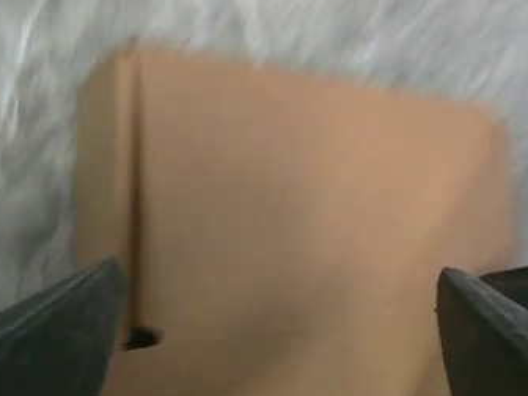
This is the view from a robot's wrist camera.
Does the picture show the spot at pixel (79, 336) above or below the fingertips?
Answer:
The spot at pixel (79, 336) appears below the fingertips in the picture.
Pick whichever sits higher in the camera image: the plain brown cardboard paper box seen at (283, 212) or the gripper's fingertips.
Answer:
In the camera image, the plain brown cardboard paper box seen at (283, 212) appears higher than the gripper's fingertips.
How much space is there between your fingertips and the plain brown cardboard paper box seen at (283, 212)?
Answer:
I'd put it at 5.7 cm.
